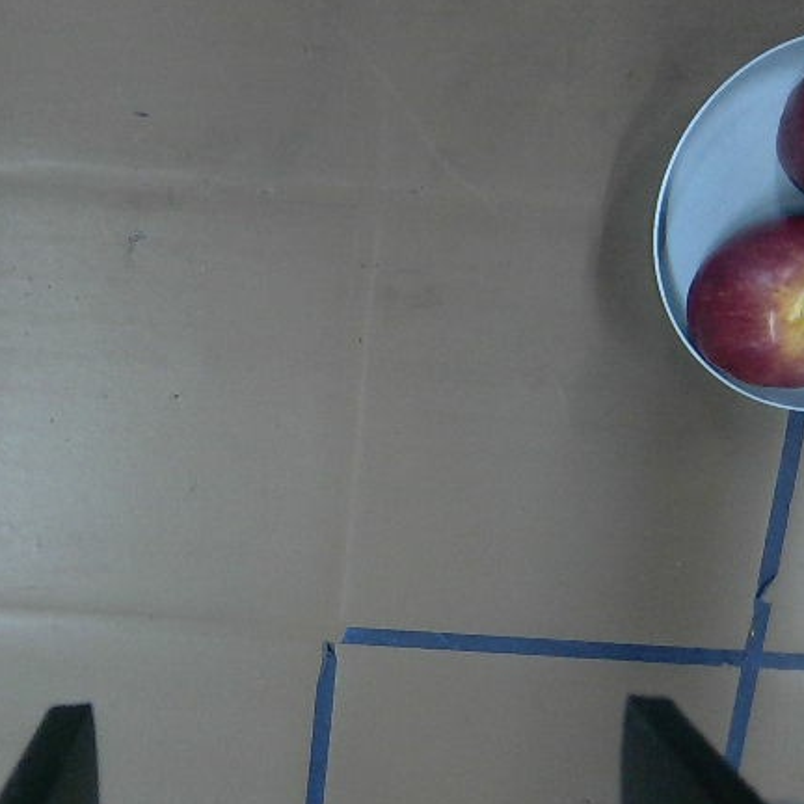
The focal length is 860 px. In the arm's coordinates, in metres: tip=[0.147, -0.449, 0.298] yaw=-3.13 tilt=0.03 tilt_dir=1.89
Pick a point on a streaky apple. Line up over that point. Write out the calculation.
Streaky apple: at (784, 302)
Spot straight below the gripper: (313, 448)
Offset right in the image: about 0.205 m
Offset up in the image: about 0.073 m
Image right, in the arm's axes = (cos(yaw), sin(yaw)) = (cos(-3.13), sin(-3.13)) = (-1.000, -0.012)
Image up, in the arm's axes = (-sin(yaw), cos(yaw)) = (0.012, -1.000)
Move = offset right * image right + offset up * image up = 0.205 * (-1.000, -0.012) + 0.073 * (0.012, -1.000) = (-0.204, -0.075) m
Goal = tip + move = (0.147, -0.449) + (-0.204, -0.075) = (-0.057, -0.524) m
Length of the move = sqrt((-0.204)^2 + (-0.075)^2) = 0.217 m
Lined up already (within 0.02 m)? 0.217 >= 0.02, so no
